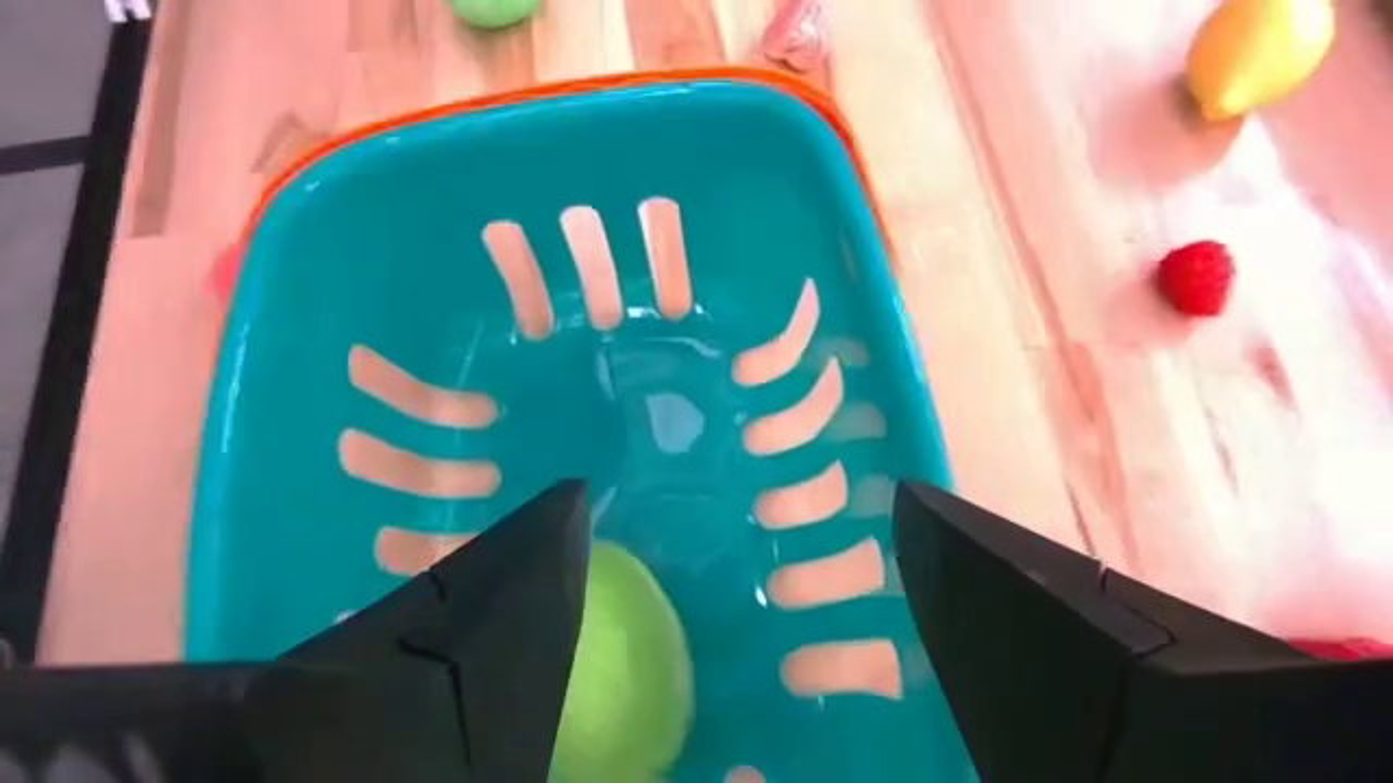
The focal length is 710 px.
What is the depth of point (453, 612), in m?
0.064
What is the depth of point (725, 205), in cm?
22.9
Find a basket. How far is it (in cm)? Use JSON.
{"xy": [569, 283], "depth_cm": 26.4}
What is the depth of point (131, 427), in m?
0.272
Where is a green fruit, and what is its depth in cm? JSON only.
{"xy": [625, 716], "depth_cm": 19.2}
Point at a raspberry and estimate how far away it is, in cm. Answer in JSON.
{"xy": [1198, 264], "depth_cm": 24.9}
